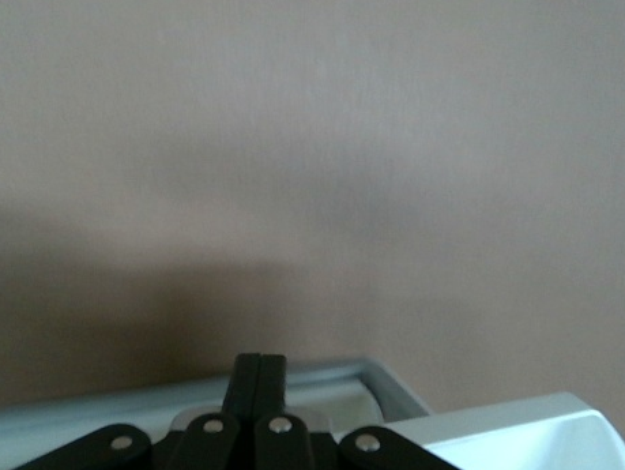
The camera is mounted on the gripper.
**Question:** Does the spot at pixel (x=124, y=41) lie beyond 58 centimetres of the camera? Yes or no?
**Answer:** No.

**Question:** Depth-wise, the spot at pixel (x=430, y=444) or the spot at pixel (x=44, y=364): which comes first?
**Answer:** spot at pixel (x=430, y=444)

**Question:** The spot at pixel (x=124, y=41) from the spot at pixel (x=594, y=175), distance? I need it in cm. Just the number.
**Answer:** 32.0

**Question:** Is it the spot at pixel (x=474, y=388) or the spot at pixel (x=580, y=15) that's closer to the camera?
**Answer:** spot at pixel (x=580, y=15)

**Question:** Tell me the distance from the viewpoint to the spot at pixel (x=594, y=175). I need it in cm. Just the number.
**Answer:** 37.4

**Question:** Determine the distance from the spot at pixel (x=474, y=388) to the spot at pixel (x=503, y=220). I need it in cm. Just the number.
**Answer:** 12.7

**Question:** How far is the spot at pixel (x=503, y=220) from where the picture was taken? I need it in cm. Just the number.
**Answer:** 35.3

**Question:** Let me check the distance from the spot at pixel (x=430, y=444) to the spot at pixel (x=44, y=364). I need it in cm. Just the number.
**Answer:** 19.1

